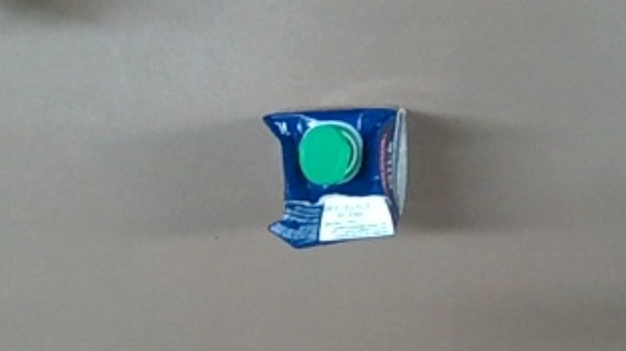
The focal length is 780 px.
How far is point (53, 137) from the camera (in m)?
0.611
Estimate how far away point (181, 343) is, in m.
0.635
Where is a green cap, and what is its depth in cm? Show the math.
Pixel: (332, 147)
Edges: (299, 154), (362, 154)
Span in pixels = 362 - 299 = 63 px
True span ≈ 3.2 cm
Distance from the camera = focal length × true span / span in pixels = 780 × 3.2 / 63 = 39.6 cm
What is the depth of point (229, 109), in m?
0.598
